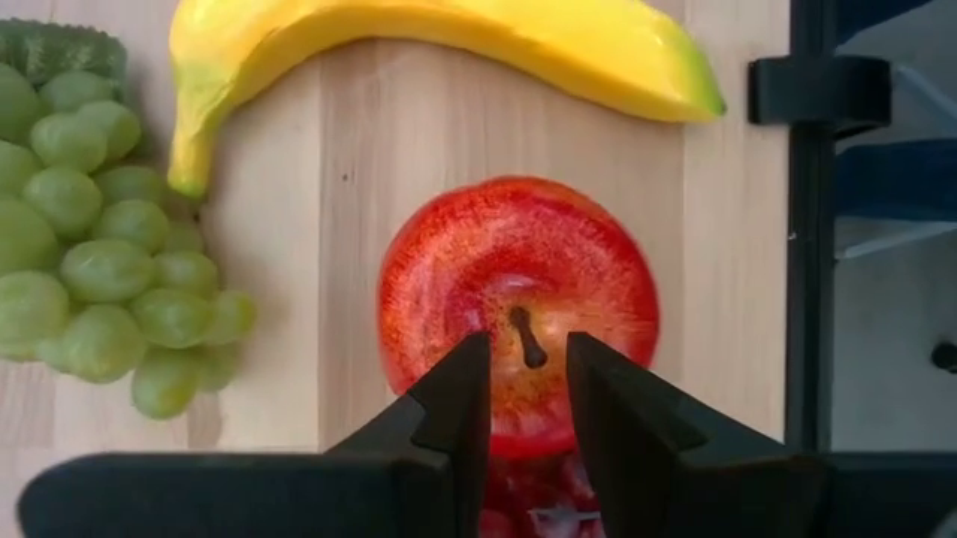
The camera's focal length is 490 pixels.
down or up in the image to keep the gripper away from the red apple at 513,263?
Down.
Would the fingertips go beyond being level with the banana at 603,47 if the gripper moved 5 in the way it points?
Yep.
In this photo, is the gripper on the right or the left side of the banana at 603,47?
Left.
